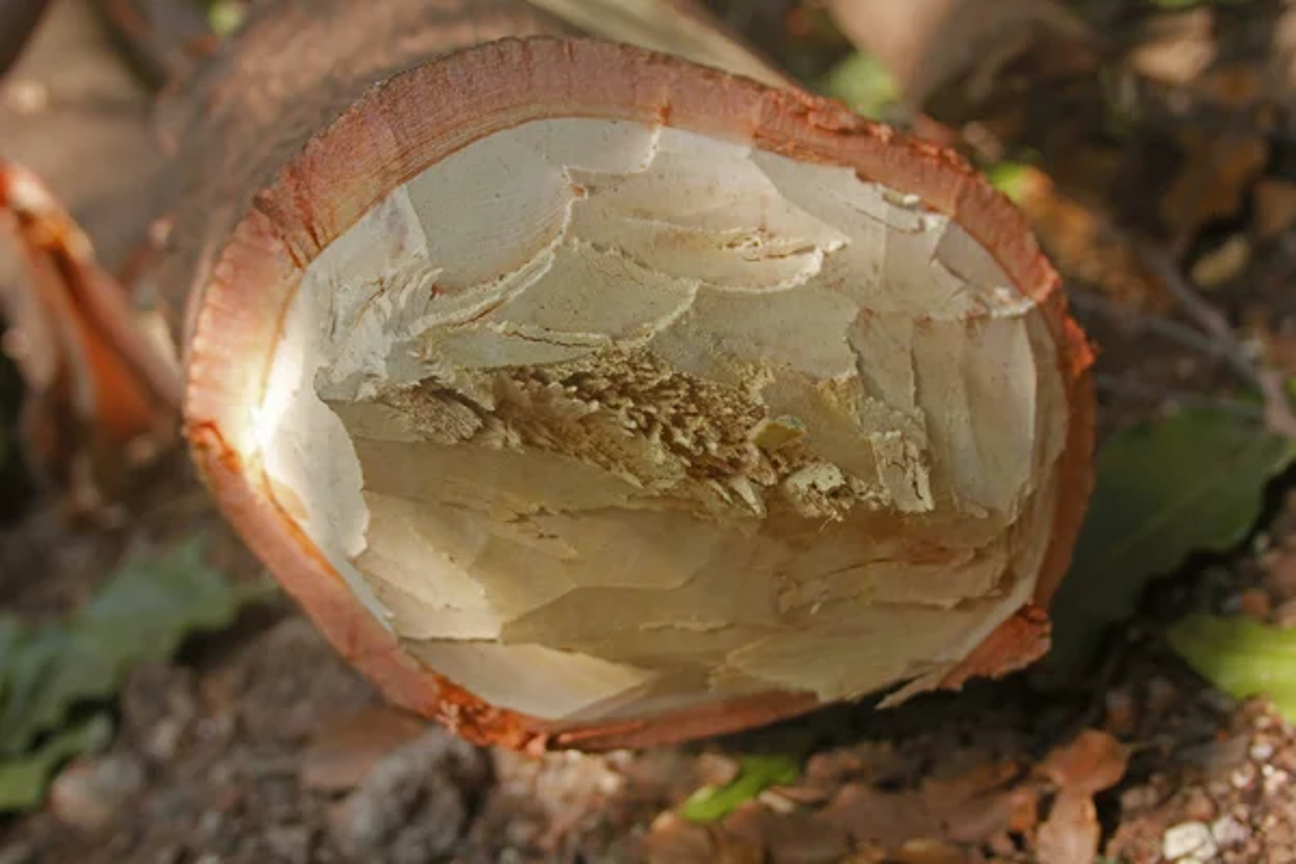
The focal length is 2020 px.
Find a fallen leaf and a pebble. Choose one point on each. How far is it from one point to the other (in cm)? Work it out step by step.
Fallen leaf: at (1161, 515), depth: about 33.6 cm
Pebble: at (411, 800), depth: about 33.9 cm
Difference in the image plane: about 13.4 cm
Depth difference = 33.9 - 33.6 = 0.3 cm
Distance = sqrt(difference in the image plane^2 + depth difference^2) = sqrt(13.4^2 + 0.3^2) = 13.4 cm
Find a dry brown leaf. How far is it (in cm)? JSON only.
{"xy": [932, 808], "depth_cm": 31.1}
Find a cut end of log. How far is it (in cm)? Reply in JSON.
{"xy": [640, 402], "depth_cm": 27.0}
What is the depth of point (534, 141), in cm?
28.3
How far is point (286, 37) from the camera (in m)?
0.345
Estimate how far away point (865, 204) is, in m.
0.289
